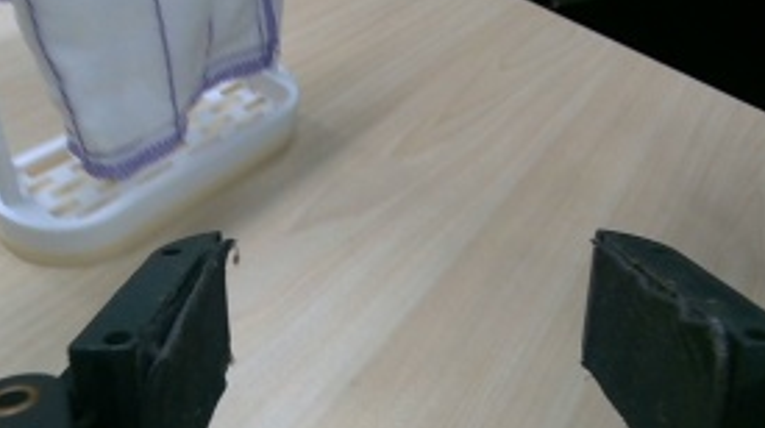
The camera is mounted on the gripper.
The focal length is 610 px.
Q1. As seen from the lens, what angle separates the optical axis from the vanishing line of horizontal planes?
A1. 44°

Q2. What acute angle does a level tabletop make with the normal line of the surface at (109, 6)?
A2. 14°

